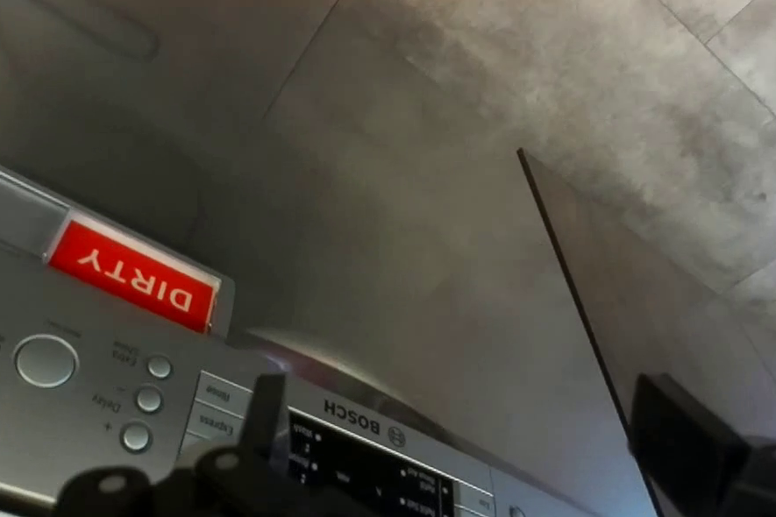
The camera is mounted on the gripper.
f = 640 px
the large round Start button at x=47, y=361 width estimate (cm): 2.2
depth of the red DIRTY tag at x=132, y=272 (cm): 30.8
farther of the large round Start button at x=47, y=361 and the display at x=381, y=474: display
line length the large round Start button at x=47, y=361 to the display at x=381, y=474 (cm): 16.1
